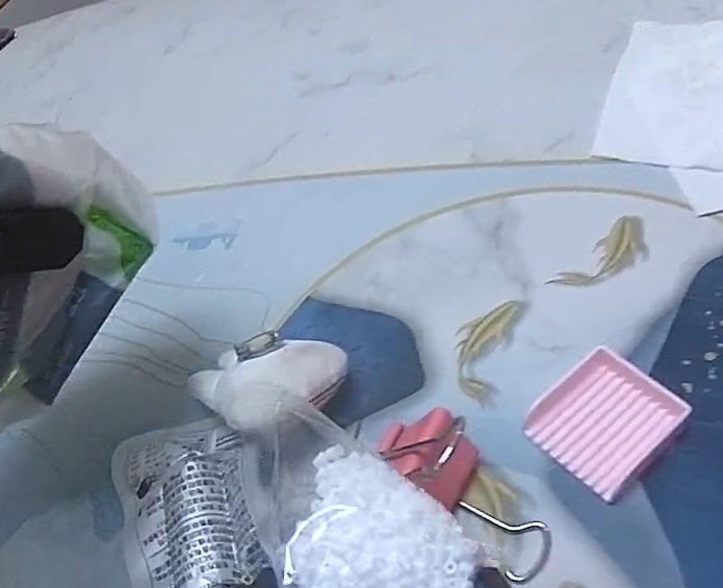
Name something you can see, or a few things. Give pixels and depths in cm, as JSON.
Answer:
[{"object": "desk", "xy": [399, 79], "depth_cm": 43.6}]

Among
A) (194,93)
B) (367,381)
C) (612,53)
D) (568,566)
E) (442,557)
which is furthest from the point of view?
(194,93)

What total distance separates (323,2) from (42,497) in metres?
0.40

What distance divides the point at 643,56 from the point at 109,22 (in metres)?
0.45

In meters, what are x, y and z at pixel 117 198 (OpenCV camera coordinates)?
(-0.078, -0.032, 0.238)

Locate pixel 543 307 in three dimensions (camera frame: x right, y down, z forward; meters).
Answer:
(0.071, 0.004, 0.296)

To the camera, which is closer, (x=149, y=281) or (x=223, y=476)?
(x=223, y=476)

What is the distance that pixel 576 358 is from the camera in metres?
0.28

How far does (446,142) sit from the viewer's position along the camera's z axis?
1.260ft

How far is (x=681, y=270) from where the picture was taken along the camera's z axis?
0.29 meters

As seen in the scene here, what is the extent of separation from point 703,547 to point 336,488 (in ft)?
0.44

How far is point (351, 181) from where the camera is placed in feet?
1.24

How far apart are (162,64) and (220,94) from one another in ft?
0.29

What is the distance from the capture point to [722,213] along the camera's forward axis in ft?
1.02

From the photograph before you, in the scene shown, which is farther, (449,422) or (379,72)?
(379,72)

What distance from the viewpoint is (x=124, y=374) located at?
32.5cm

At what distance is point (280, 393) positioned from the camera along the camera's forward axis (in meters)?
0.26

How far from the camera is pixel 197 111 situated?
1.534 ft
